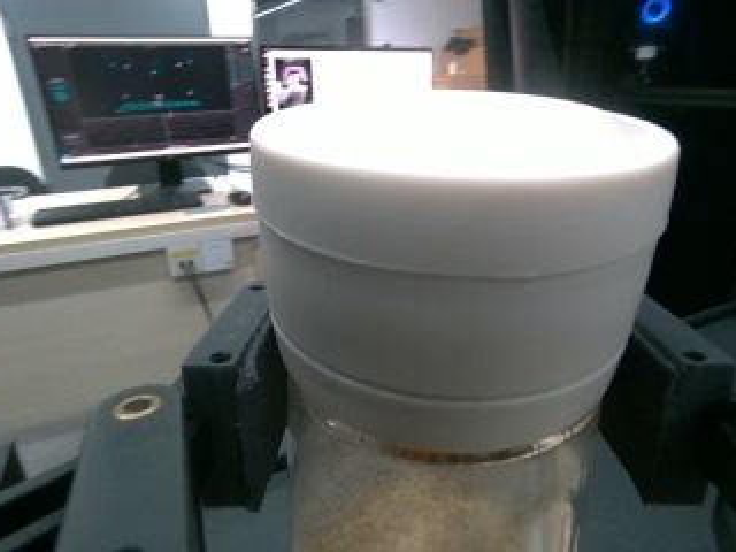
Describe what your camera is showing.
A clear container with a big white lid sits between your dark gripper fingers, with a desk holding monitors and a keyboard in the background.
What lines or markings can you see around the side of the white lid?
Thin horizontal ridges run around the side of the lid.
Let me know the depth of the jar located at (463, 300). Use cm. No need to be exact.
6 cm
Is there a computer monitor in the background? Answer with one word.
Yes
